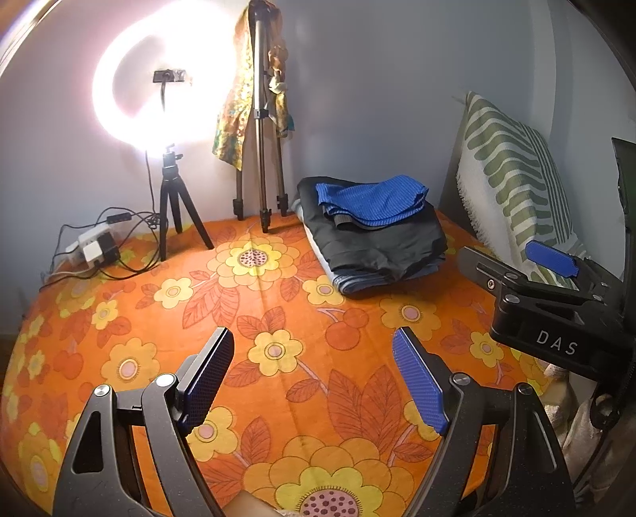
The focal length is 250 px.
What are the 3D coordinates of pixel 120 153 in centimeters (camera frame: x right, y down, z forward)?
(-42.8, -24.5, 37.4)

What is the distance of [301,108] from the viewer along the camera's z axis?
18.28 inches

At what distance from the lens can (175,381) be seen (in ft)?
0.23

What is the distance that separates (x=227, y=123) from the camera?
1.301ft

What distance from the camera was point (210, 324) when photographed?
0.32 meters

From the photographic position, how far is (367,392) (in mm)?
249

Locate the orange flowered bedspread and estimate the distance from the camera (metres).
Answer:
(278, 310), 0.346 metres

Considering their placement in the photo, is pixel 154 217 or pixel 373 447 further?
pixel 154 217

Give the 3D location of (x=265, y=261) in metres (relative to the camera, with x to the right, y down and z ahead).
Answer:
(-0.088, -0.006, 0.440)

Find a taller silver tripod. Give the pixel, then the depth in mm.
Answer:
[260, 158], 431 mm

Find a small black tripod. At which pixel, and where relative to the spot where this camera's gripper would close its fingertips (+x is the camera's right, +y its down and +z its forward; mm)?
[174,207], offset (-295, -155, 320)

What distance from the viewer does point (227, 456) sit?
0.18m

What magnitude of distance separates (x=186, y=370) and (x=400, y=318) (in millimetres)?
321

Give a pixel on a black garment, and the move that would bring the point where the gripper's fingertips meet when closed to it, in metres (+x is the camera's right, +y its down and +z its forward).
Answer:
(378, 247), offset (0.105, -0.063, 0.260)

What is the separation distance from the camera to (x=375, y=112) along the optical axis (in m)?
0.51

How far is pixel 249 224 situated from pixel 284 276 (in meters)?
0.21

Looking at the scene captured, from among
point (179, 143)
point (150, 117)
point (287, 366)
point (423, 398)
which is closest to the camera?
point (423, 398)

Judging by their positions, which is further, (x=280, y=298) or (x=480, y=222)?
(x=480, y=222)

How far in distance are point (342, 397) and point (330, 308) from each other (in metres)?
0.14

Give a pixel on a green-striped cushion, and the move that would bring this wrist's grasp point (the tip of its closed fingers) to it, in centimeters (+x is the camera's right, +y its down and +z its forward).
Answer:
(512,183), offset (53.6, -25.2, 33.9)

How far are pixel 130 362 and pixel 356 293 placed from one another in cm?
35.6

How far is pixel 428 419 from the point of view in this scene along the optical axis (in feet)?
0.22
